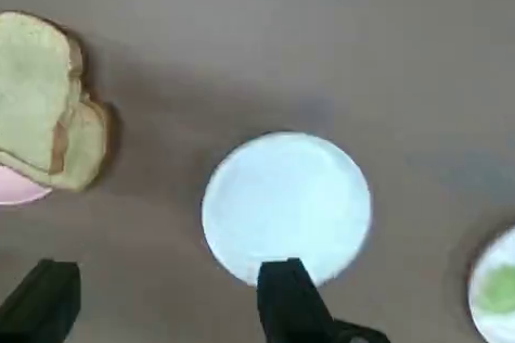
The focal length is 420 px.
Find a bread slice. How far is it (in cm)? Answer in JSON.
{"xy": [25, 88], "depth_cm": 41.4}
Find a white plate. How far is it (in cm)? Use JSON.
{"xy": [287, 195], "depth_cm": 47.3}
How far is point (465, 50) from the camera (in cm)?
44.2
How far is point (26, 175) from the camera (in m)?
0.44
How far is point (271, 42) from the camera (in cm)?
44.5
